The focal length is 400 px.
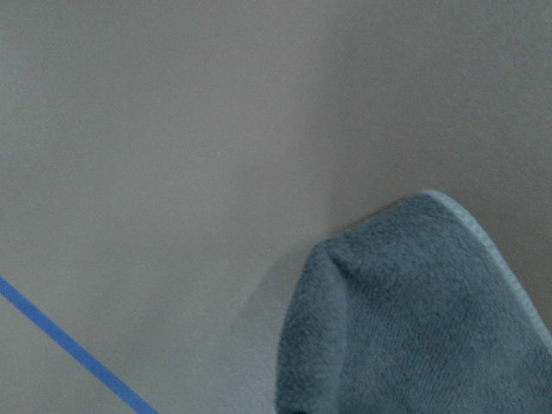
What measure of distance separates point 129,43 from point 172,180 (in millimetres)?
69

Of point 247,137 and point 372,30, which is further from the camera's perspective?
point 247,137

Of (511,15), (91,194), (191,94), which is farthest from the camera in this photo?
(91,194)

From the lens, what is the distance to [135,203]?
20.8cm

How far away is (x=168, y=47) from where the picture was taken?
0.188m

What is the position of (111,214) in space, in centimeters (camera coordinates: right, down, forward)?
(-8.8, 0.5, 21.3)

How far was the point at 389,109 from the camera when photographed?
170 mm

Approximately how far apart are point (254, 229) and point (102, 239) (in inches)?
3.44

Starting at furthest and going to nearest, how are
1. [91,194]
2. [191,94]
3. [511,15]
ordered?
1. [91,194]
2. [191,94]
3. [511,15]

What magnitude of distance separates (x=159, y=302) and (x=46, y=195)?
8.7 centimetres

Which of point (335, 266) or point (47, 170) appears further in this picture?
point (47, 170)

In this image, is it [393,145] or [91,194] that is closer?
[393,145]

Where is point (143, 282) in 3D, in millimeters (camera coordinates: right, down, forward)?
(-72, 41, 216)

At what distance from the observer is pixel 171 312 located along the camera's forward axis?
8.45 inches

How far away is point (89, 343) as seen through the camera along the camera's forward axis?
0.232 metres

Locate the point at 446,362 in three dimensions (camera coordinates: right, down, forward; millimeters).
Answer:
(73, 68, 173)

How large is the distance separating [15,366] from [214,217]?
0.172 m

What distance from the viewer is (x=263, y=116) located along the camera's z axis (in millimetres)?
184

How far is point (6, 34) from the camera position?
20.8cm

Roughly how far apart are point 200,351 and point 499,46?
200 mm

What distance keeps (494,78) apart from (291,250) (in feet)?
0.369

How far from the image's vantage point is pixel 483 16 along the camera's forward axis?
0.508 feet

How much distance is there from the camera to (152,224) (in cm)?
20.8
